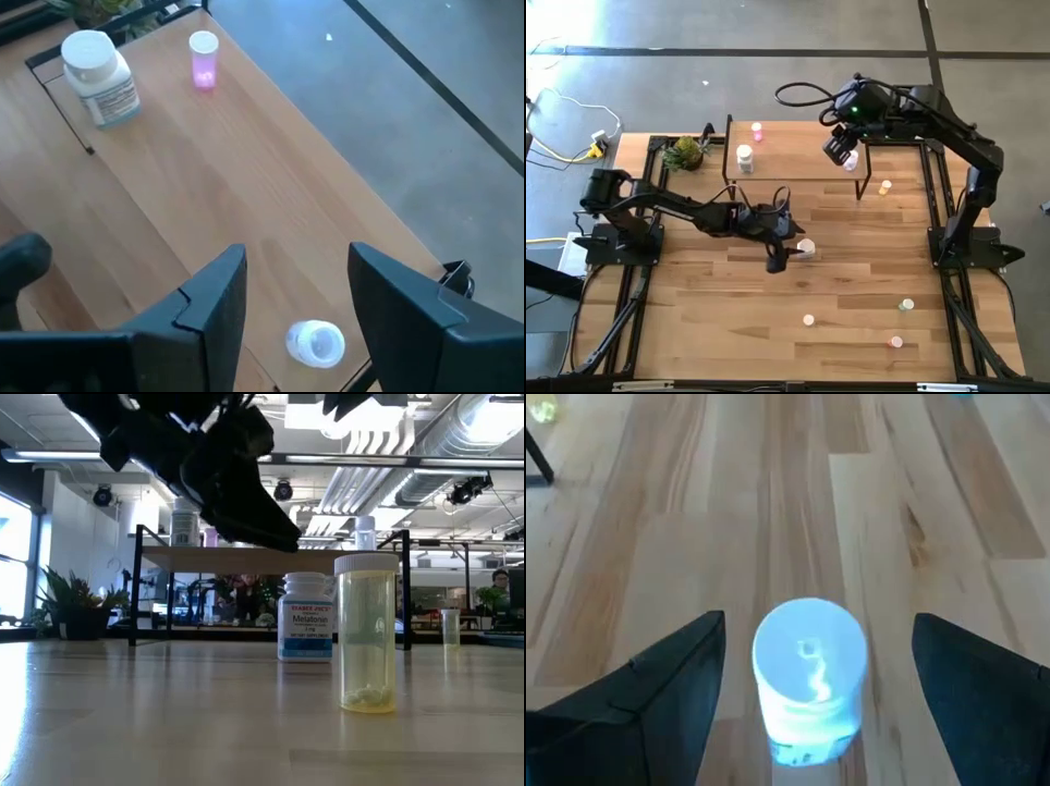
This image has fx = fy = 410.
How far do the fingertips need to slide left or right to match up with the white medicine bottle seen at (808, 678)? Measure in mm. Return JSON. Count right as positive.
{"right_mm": -4}
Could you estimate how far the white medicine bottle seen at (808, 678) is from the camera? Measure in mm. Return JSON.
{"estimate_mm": 133}
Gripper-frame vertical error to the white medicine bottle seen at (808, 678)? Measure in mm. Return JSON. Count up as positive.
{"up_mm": -26}
